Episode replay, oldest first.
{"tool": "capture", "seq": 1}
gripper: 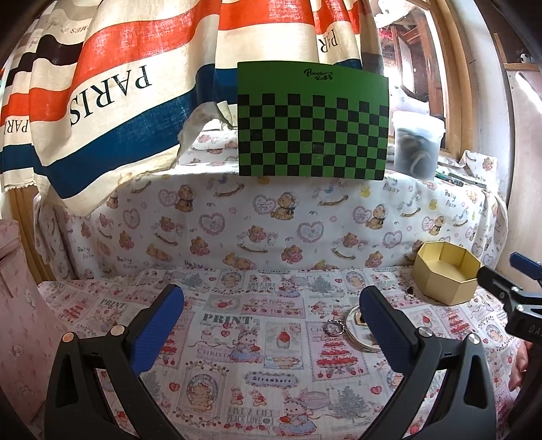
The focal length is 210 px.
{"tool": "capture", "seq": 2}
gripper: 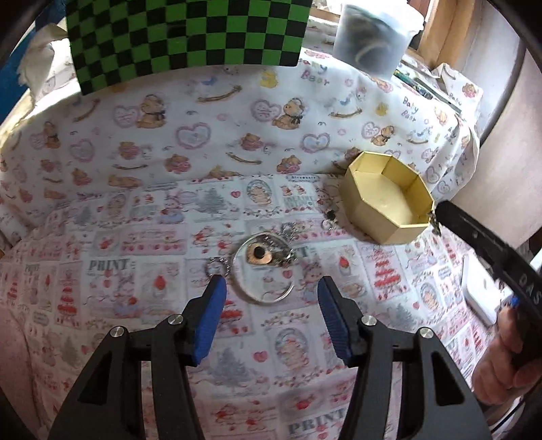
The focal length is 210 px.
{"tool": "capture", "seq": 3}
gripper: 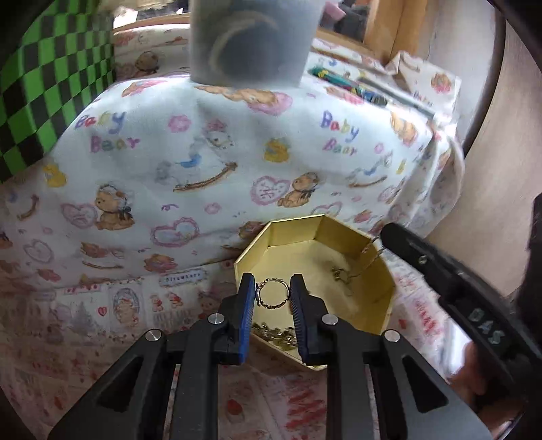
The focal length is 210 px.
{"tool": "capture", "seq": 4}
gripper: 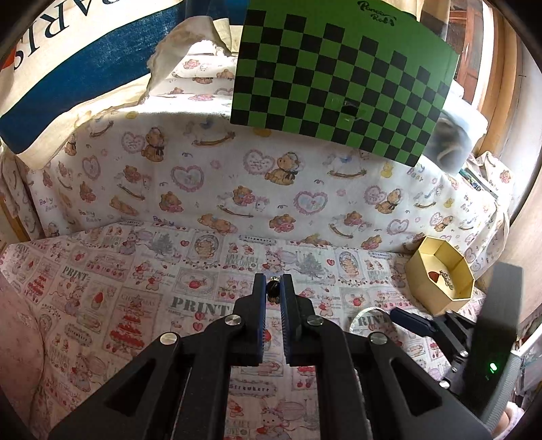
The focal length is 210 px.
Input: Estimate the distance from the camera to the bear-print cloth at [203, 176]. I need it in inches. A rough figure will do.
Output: 8 inches
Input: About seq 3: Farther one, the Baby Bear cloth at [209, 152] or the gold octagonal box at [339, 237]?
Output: the gold octagonal box
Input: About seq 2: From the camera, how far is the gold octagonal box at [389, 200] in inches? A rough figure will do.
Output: 10 inches
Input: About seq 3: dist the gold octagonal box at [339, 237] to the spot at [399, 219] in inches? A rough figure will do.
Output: 4 inches
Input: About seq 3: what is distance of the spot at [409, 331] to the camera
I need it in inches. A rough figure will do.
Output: 6 inches
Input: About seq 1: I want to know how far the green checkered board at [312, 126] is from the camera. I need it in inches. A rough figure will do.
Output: 8 inches
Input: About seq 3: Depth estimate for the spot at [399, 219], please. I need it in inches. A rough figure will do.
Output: 9 inches
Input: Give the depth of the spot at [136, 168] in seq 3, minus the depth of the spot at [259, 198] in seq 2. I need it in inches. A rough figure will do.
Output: -5 inches
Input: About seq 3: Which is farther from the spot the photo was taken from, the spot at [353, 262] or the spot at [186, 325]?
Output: the spot at [353, 262]
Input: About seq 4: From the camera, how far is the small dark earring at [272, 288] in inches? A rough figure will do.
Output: 5 inches
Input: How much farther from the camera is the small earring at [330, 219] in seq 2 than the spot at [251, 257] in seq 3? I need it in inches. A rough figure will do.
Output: 2 inches
